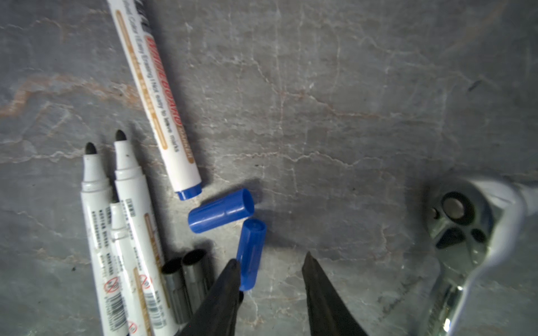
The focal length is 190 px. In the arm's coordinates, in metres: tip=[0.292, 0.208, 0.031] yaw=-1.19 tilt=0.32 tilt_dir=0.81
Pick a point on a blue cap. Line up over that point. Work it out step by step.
Blue cap: pixel (230, 208)
Going straight down, the gripper lands at: (273, 249)
Error right in the image ≈ -0.020 m
Error up in the image ≈ 0.028 m
Image right, in the arm's axes = (cos(yaw), sin(yaw)) = (cos(-1.19), sin(-1.19)) = (0.372, -0.928)
Image up, in the arm's axes = (-sin(yaw), cos(yaw)) = (0.928, 0.372)
Move = error right × image right + error up × image up = -0.020 × (0.372, -0.928) + 0.028 × (0.928, 0.372) = (0.019, 0.029) m
Goal = tip + move = (0.292, 0.208) + (0.019, 0.029) = (0.311, 0.237) m
Distance to move = √(0.019² + 0.029²) = 0.035 m
Lined up to begin with (within 0.02 m)? 0.035 ≥ 0.02, so no
